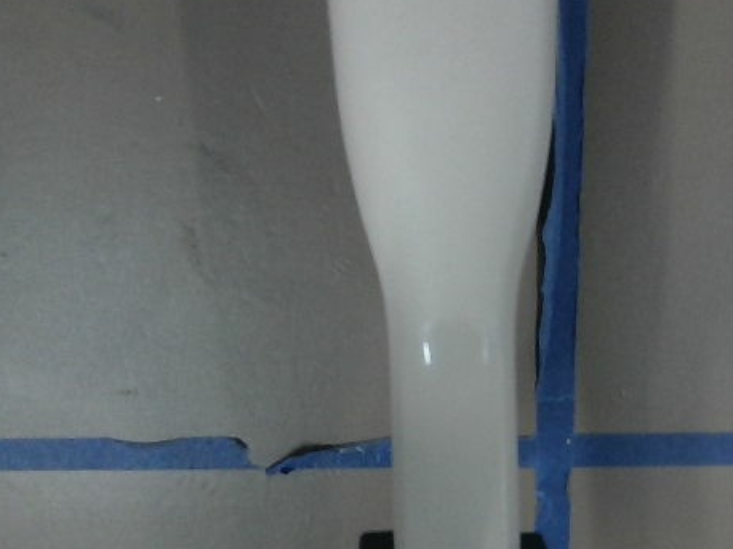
What's the range from the camera to the spot at (181, 375)? I need it in mm.
=> 201 mm
Estimate how far from the lens the spot at (620, 237) is. I need it in mm.
=> 181 mm
I need to know which is nearer the camera, the spot at (207, 231) or the spot at (468, 12).
=> The spot at (468, 12)
Distance from camera to the spot at (95, 519): does it exceed 530 mm?
=> No
